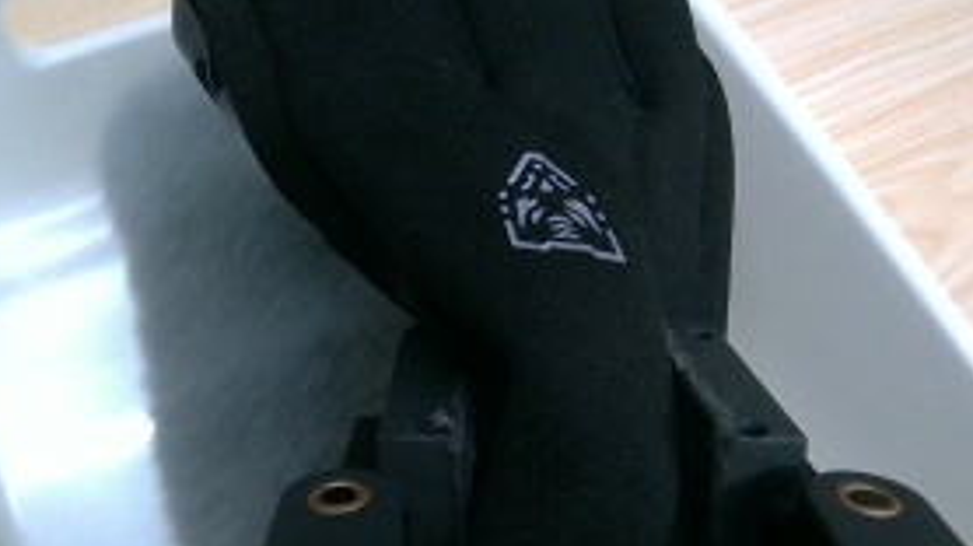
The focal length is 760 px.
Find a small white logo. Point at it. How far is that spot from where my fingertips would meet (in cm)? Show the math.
Where the fingertips would meet: at (555, 379), depth ≈ 11.4 cm
Small white logo: at (554, 215), depth ≈ 9.2 cm
Ahead = object depth − fingertip depth = 9.2 − 11.4 = -2.2 cm
Right of the fingertips ≈ -0.2 cm
Down from the fingertips ≈ -2.1 cm
Distance = √(ahead² + right² + down²) = √((-2.2)² + (-0.2)² + (-2.1)²) = 3.0 cm
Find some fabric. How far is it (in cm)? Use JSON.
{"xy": [572, 488], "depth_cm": 8.1}
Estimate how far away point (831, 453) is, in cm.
20.0
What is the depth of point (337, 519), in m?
0.068
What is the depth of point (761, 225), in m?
0.188
